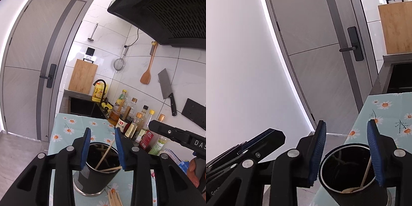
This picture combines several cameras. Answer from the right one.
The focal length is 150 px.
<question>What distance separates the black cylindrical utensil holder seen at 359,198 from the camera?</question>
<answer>Maybe 192 mm.</answer>
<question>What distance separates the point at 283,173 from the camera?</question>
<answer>Maybe 70 mm.</answer>
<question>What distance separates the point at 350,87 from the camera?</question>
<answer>Maybe 1354 mm.</answer>
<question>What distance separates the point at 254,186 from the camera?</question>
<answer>Maybe 67 mm.</answer>
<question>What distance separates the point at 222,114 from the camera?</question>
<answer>Maybe 1155 mm.</answer>
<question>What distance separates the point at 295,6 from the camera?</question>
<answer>Maybe 1187 mm.</answer>
